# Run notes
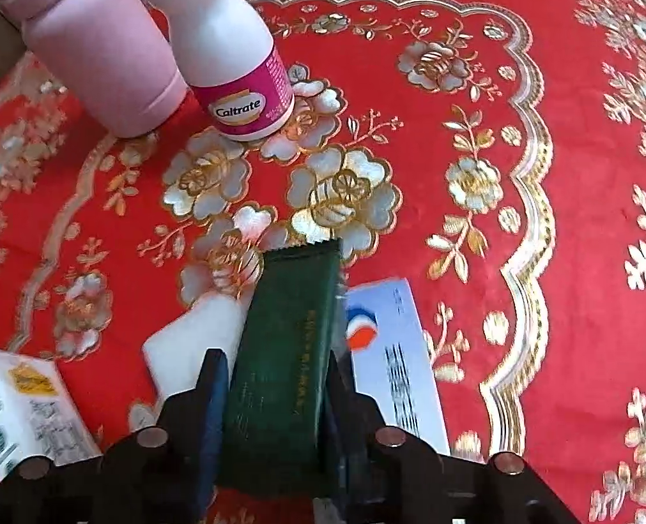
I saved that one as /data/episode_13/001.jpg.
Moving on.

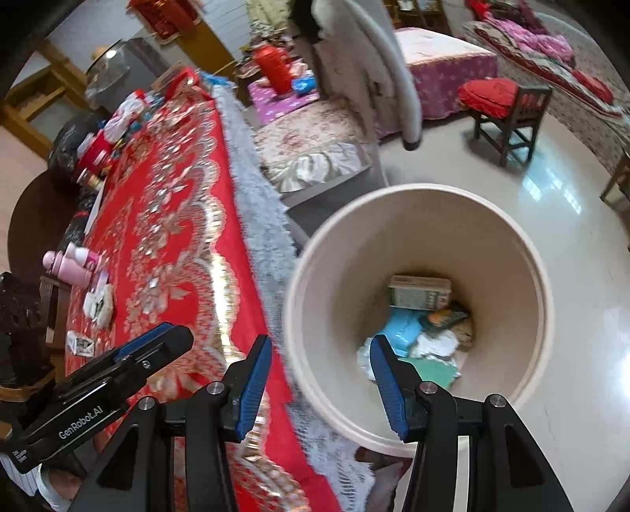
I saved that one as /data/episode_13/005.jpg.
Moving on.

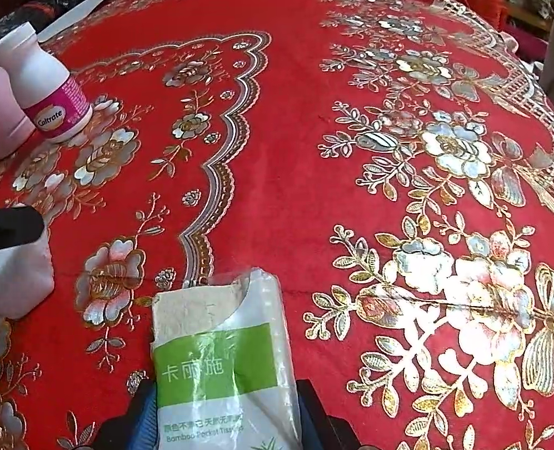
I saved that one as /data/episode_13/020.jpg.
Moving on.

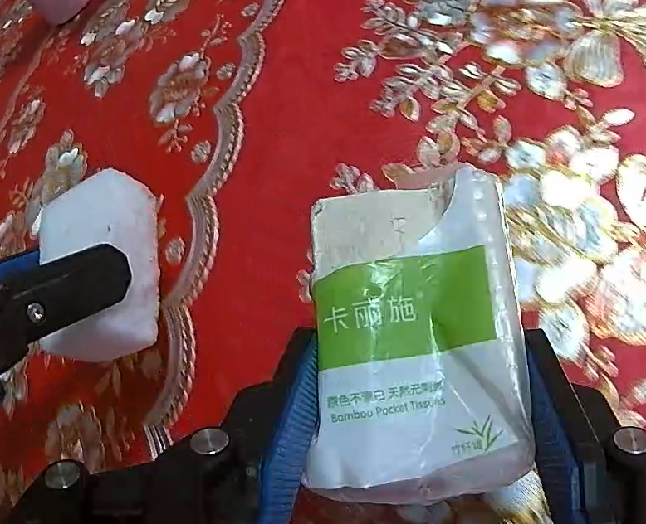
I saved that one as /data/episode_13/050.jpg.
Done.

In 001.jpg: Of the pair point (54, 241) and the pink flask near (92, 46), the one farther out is point (54, 241).
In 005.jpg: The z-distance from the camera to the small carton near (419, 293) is 37.6cm.
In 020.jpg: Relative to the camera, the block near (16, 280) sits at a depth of 13.5cm.
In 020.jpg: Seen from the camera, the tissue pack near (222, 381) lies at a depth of 9.9cm.
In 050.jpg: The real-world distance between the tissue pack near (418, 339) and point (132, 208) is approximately 11.0cm.
